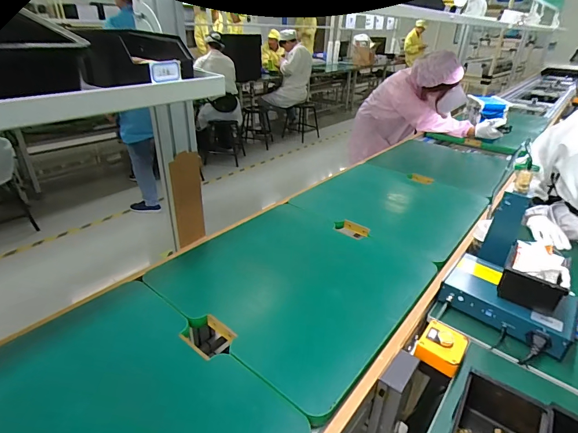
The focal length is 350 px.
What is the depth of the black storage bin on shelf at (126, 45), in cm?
53.2
